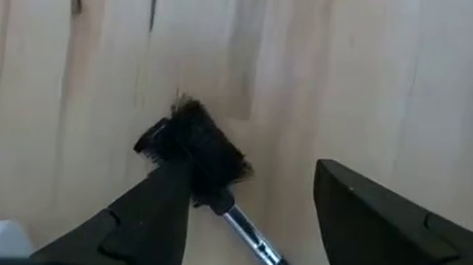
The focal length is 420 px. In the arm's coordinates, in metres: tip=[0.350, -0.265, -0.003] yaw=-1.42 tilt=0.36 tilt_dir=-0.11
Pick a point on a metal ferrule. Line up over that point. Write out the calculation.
Metal ferrule: at (235, 216)
Spot straight below the gripper: (249, 170)
Offset right in the image ≈ -0.004 m
Offset up in the image ≈ -0.013 m
Image right, in the arm's axes = (cos(yaw), sin(yaw)) = (cos(-1.42), sin(-1.42)) = (0.150, -0.989)
Image up, in the arm's axes = (-sin(yaw), cos(yaw)) = (0.989, 0.150)
Move = offset right × image right + offset up × image up = -0.004 × (0.150, -0.989) + (-0.013) × (0.989, 0.150) = (-0.013, 0.002) m
New position = tip + move = (0.350, -0.265) + (-0.013, 0.002) = (0.337, -0.263) m
Length of the move = √((-0.013)² + 0.002²) = 0.013 m
Already lined up (within 0.02 m)? 0.013 < 0.02, so yes
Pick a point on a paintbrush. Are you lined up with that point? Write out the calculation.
Paintbrush: at (183, 140)
Spot straight below the gripper: (249, 170)
Offset right in the image ≈ -0.018 m
Offset up in the image ≈ 0.009 m
Image right, in the arm's axes = (cos(yaw), sin(yaw)) = (cos(-1.42), sin(-1.42)) = (0.150, -0.989)
Image up, in the arm's axes = (-sin(yaw), cos(yaw)) = (0.989, 0.150)
Move = offset right × image right + offset up × image up = -0.018 × (0.150, -0.989) + 0.009 × (0.989, 0.150) = (0.006, 0.019) m
New position = tip + move = (0.350, -0.265) + (0.006, 0.019) = (0.356, -0.246) m
Length of the move = √(0.006² + 0.019²) = 0.01992 m
Lined up (within 0.02 m)? 0.01992 < 0.02, so yes
